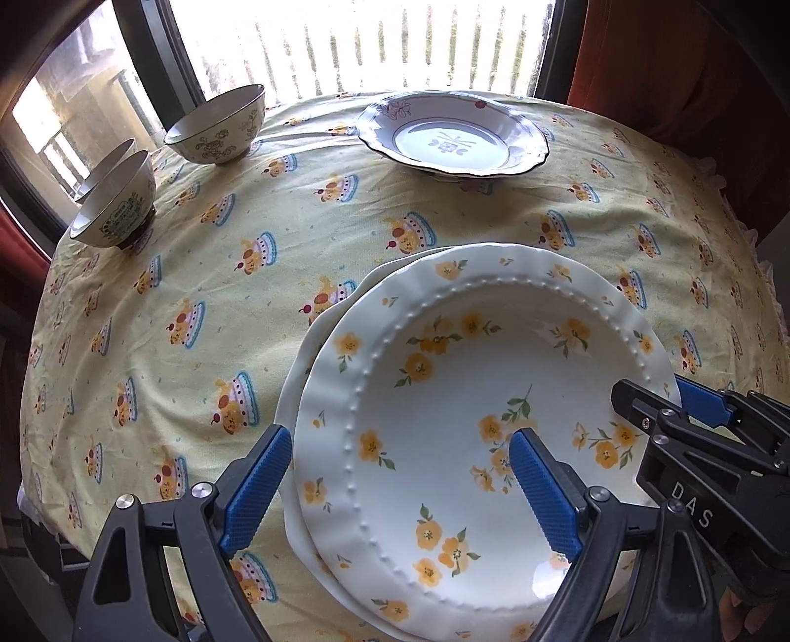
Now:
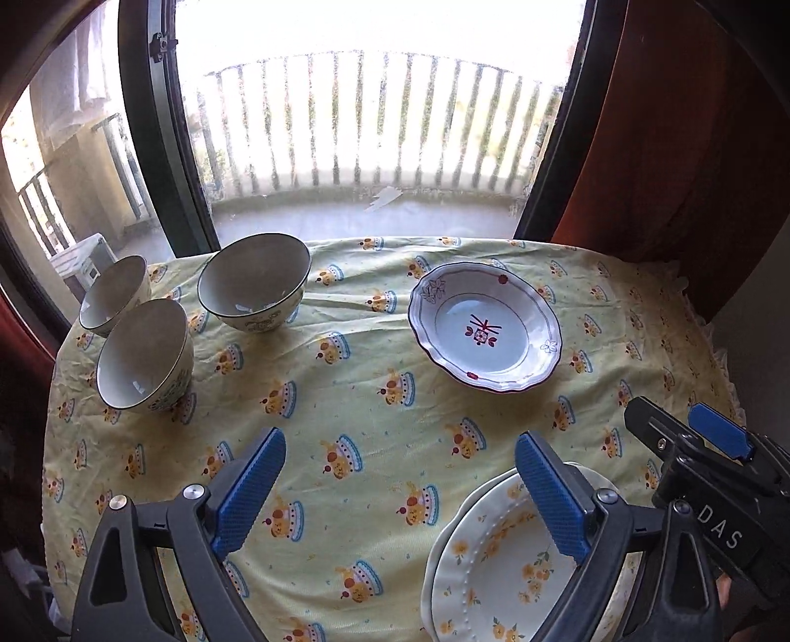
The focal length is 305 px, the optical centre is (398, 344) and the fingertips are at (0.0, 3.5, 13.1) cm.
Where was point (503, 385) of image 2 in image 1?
[459, 170]
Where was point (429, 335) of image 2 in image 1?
[381, 140]
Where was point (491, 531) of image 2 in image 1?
[407, 326]
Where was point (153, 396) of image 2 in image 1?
[103, 216]
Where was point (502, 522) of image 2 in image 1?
[430, 317]
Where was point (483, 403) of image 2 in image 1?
[440, 201]
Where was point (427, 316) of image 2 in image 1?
[384, 128]
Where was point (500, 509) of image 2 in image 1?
[422, 291]
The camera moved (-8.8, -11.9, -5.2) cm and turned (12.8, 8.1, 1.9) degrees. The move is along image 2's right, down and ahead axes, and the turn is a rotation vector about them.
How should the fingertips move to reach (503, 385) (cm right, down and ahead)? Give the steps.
Match in image 1: (459, 170)
Lens distortion: too large to triangulate
Depth by eye ~ 27.2 cm
Right of the camera ~ 9.9 cm
Down from the camera ~ 3.8 cm
From the fingertips = (right, down, depth) - fingertips = (9.9, 3.8, 27.2) - (0.0, 3.5, 13.1) = (9.9, 0.3, 14.1) cm
Between the fingers? no
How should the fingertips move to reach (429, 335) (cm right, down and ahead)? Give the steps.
Match in image 1: (381, 140)
Lens distortion: too large to triangulate
Depth by eye ~ 30.3 cm
Right of the camera = (x - centre x) * depth / focal length = (429 - 398) * 30.3 / 305 = 3.1 cm
Down from the camera = (y - centre y) * depth / focal length = (335 - 344) * 30.3 / 305 = -0.9 cm
From the fingertips = (right, down, depth) - fingertips = (3.1, -0.9, 30.3) - (0.0, 3.5, 13.1) = (3.1, -4.4, 17.2) cm
Between the fingers? no
